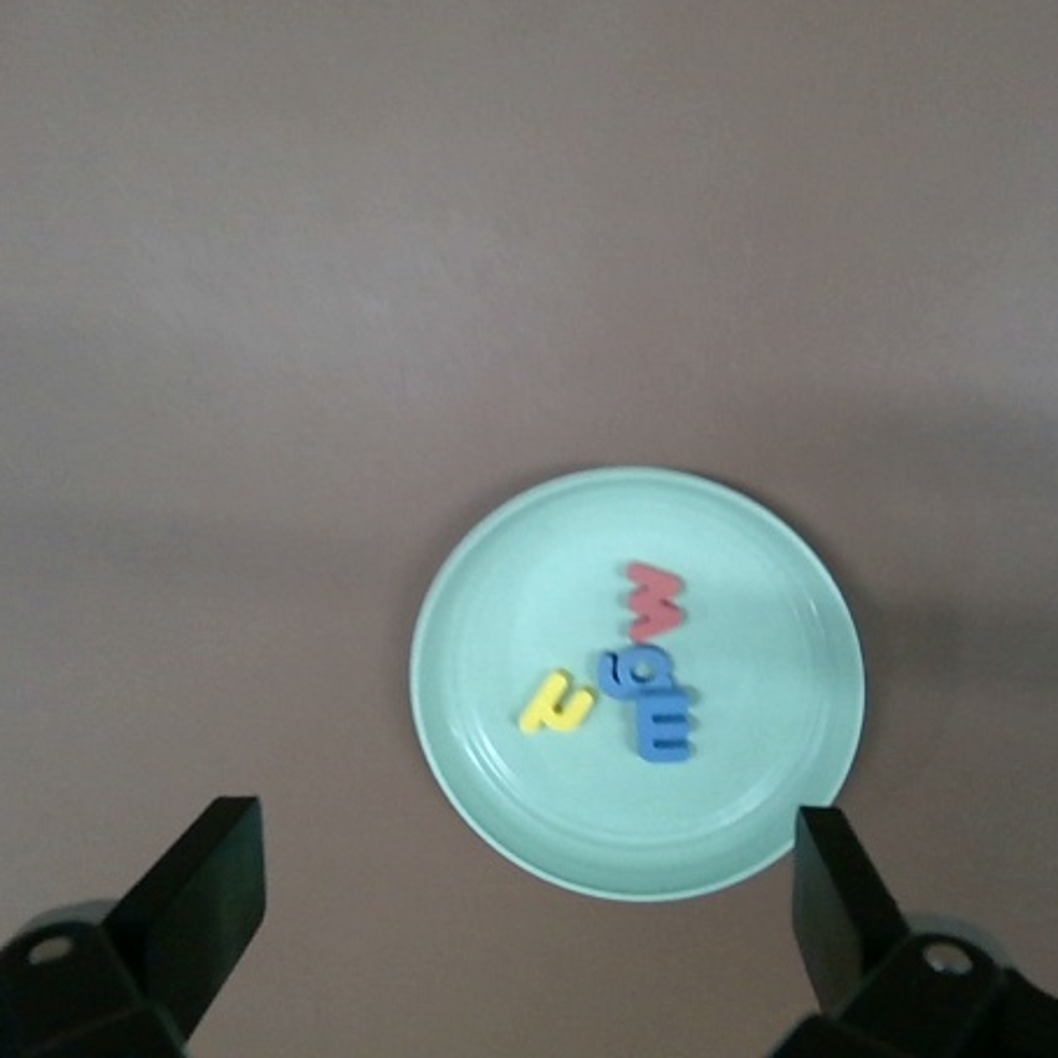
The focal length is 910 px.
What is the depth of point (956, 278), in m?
0.385
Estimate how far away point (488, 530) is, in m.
0.395
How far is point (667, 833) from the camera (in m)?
0.426
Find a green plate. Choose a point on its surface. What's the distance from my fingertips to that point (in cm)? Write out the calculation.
Where the fingertips would meet: at (530, 849), depth ≈ 16.4 cm
Green plate: at (525, 602), depth ≈ 42.0 cm
Ahead = object depth - fingertip depth = 42.0 - 16.4 = 25.6 cm
Right of the fingertips ≈ -1.8 cm
Down from the fingertips ≈ -1.9 cm
Straight-line distance = √(ahead² + right² + down²) = √(25.6² + (-1.8)² + (-1.9)²) = 25.7 cm
